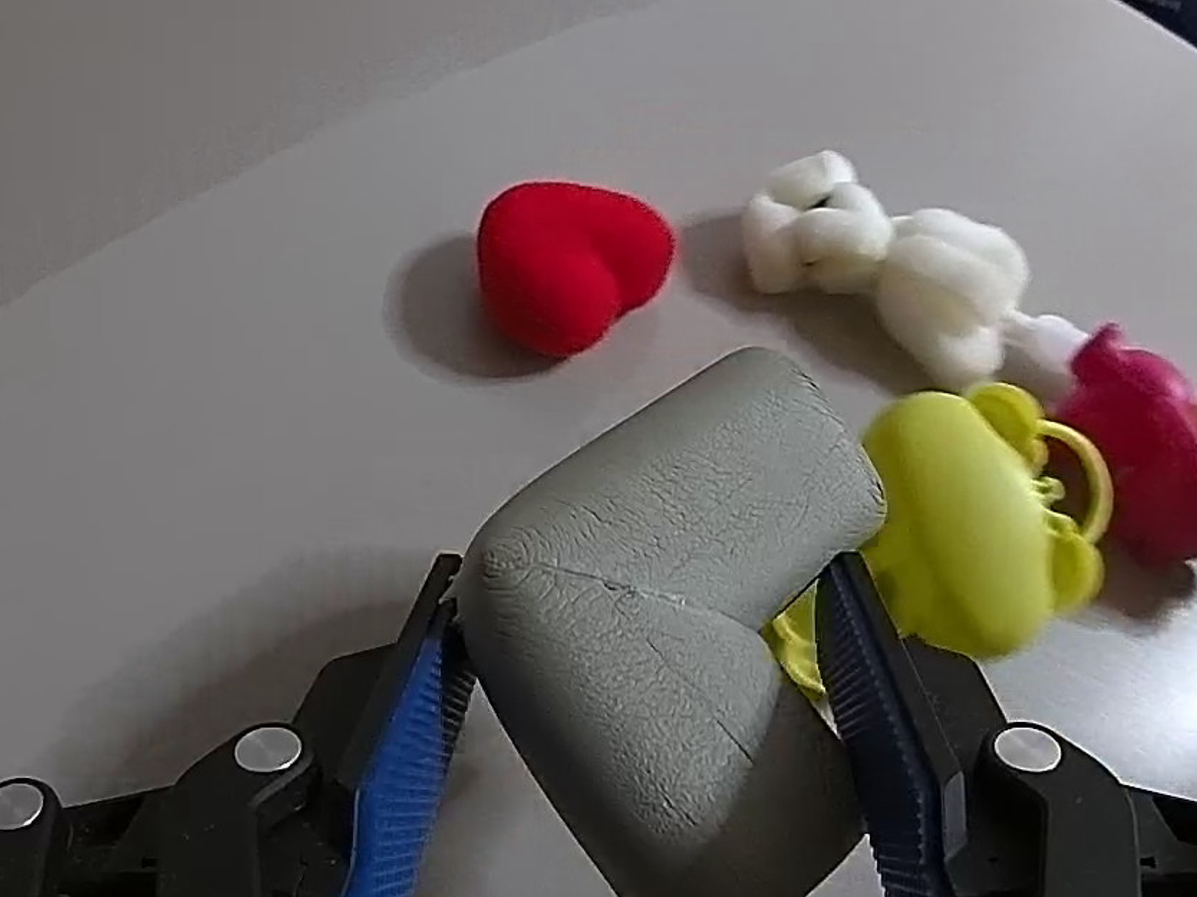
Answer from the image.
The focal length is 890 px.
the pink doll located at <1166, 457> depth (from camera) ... 17.7 cm
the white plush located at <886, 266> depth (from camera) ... 21.7 cm
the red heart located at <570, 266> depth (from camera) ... 19.8 cm
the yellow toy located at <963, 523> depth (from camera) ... 16.0 cm
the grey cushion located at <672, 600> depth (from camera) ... 10.1 cm
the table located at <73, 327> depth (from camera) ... 19.5 cm
